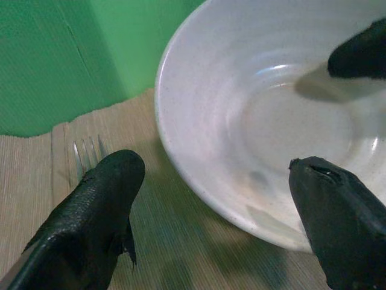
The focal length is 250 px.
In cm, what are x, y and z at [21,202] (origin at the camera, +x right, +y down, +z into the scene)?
(-12.2, 4.1, 17.1)

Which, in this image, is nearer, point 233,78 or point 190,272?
point 190,272

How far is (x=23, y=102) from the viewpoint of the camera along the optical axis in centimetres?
21.5

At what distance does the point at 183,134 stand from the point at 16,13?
6.29 inches

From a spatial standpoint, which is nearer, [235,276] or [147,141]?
[235,276]

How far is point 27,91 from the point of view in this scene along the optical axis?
21.1cm

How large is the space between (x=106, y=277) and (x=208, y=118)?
10.7 centimetres

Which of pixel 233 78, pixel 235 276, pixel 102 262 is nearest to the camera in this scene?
pixel 102 262

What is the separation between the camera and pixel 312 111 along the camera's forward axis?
0.164 meters

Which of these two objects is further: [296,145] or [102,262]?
[296,145]

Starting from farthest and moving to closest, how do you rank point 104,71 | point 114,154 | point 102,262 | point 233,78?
point 104,71
point 233,78
point 114,154
point 102,262

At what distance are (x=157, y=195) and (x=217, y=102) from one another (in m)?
0.074

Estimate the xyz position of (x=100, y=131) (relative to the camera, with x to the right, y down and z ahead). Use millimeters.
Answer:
(-84, -12, 217)

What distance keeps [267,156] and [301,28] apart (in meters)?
0.090

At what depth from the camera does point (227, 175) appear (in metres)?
0.138

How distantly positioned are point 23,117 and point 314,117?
0.242 meters

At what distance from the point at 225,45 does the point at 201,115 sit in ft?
0.172

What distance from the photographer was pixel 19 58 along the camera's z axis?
196 mm

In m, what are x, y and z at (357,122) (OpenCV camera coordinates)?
(0.102, -0.014, 0.154)

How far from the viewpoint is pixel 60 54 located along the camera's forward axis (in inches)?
8.14

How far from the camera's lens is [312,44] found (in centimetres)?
16.6

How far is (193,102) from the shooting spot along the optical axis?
0.491 ft

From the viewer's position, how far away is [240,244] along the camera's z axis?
135 mm
